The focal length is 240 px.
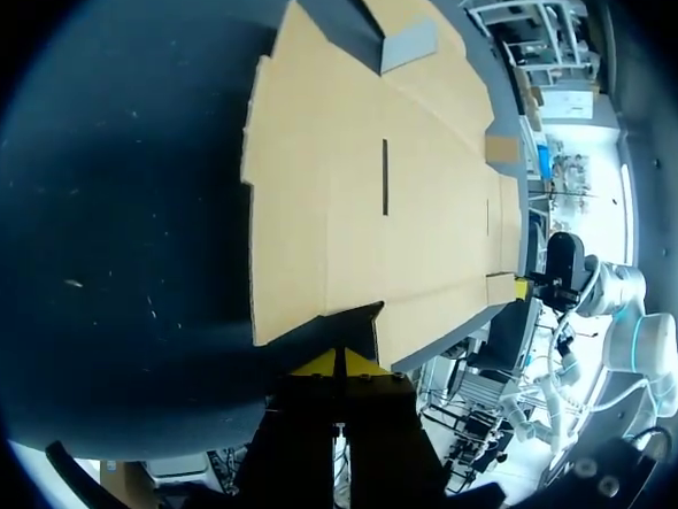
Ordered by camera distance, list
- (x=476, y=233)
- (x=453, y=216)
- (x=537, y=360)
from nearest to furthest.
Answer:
1. (x=453, y=216)
2. (x=476, y=233)
3. (x=537, y=360)

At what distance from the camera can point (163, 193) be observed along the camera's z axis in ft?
0.204

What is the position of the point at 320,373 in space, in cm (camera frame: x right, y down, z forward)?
(-0.7, 4.2, 7.9)

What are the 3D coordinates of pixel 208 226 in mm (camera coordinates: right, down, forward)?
(-44, -10, 74)

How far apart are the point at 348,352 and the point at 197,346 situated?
0.207ft

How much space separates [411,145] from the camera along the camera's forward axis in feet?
0.468

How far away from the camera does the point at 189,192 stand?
0.068 m

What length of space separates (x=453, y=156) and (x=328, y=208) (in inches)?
5.60

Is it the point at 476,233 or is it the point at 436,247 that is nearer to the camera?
the point at 436,247

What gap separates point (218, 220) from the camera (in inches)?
2.99

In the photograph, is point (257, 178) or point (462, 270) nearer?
point (257, 178)

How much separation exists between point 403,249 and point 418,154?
67 mm

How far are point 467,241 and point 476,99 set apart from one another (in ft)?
0.651

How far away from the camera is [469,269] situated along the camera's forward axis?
0.210 meters

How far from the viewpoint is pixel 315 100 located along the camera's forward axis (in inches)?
3.77

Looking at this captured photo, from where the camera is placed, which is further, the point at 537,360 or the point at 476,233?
the point at 537,360

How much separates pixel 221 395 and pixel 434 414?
2.201 m

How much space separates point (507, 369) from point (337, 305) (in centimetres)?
125.6

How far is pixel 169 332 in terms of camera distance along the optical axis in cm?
6.6

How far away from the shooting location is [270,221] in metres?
0.088

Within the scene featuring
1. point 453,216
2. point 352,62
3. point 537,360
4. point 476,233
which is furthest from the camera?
point 537,360

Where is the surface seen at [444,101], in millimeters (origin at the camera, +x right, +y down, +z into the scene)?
(95, -141, 174)

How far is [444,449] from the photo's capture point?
273.2 cm
